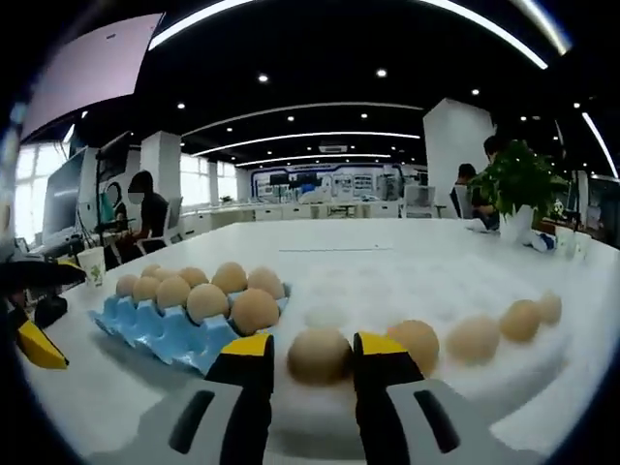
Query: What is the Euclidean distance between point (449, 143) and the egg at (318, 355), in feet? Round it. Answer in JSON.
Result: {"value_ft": 12}
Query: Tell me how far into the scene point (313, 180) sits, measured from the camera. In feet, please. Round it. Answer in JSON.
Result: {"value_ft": 18}
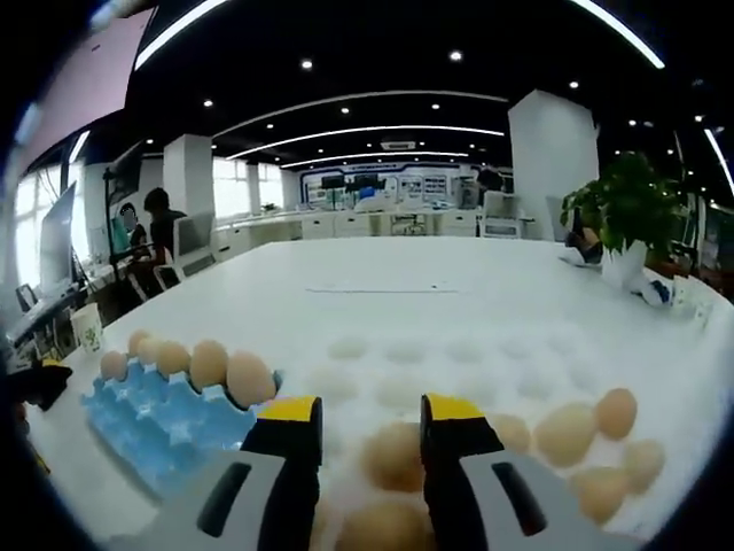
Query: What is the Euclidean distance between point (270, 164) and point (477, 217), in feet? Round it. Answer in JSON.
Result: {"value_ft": 18}
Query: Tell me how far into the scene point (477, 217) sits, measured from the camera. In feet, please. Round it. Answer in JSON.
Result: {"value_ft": 8}
